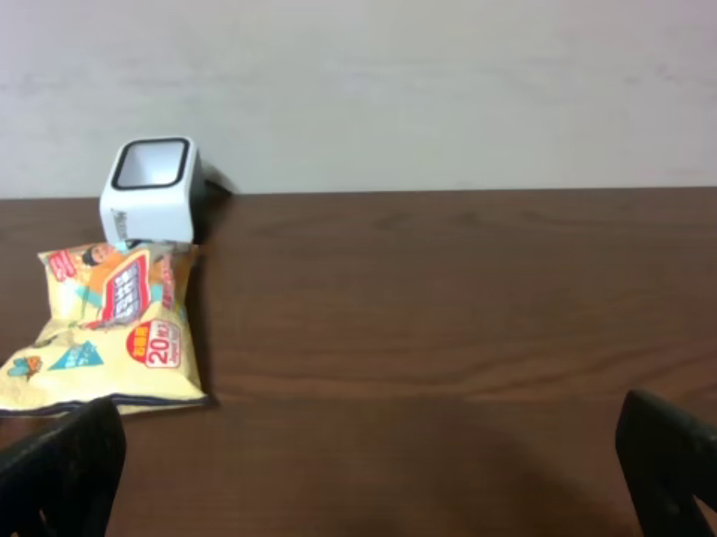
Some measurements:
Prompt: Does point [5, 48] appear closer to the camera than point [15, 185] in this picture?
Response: Yes

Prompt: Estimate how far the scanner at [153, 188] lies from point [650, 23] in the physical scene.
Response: 552 millimetres

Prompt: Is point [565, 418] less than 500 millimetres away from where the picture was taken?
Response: Yes

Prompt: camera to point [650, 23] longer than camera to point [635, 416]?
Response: Yes

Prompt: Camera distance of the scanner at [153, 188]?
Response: 479 millimetres

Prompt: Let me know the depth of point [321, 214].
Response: 565 millimetres

